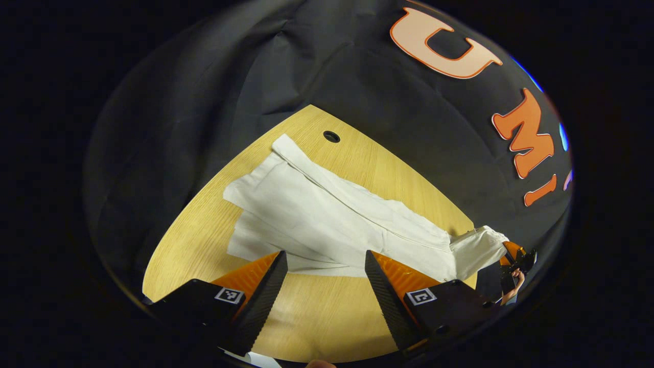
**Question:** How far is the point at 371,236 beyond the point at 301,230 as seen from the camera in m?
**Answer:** 0.061 meters

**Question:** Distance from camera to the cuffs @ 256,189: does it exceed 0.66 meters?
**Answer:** No

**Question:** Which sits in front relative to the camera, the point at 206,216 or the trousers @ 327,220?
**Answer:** The point at 206,216

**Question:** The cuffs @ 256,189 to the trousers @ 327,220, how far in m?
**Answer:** 0.146 meters

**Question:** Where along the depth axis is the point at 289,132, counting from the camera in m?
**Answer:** 0.408 meters

